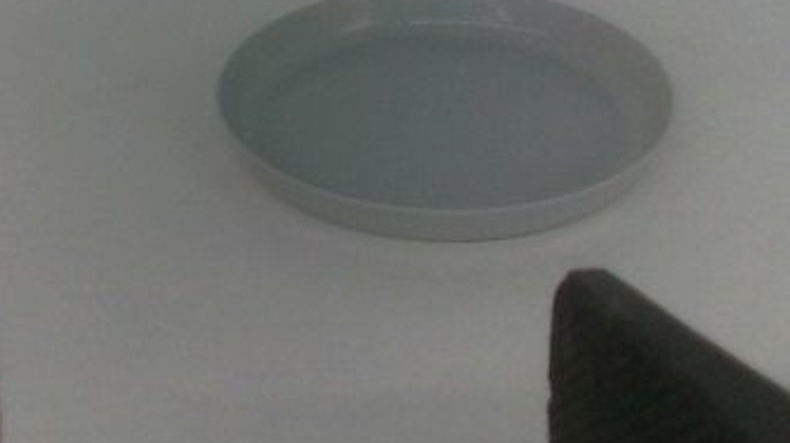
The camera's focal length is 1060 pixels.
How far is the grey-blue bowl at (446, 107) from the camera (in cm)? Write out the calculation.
Real span ≈ 18.1 cm
Opposite edges: (220, 114), (670, 114)
Span in pixels = 670 - 220 = 450 px
Depth = focal length * real span / span in pixels = 1060 * 18.1 / 450 = 42.6 cm
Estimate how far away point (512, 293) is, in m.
0.359
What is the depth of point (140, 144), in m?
0.457
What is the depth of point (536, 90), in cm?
46.8
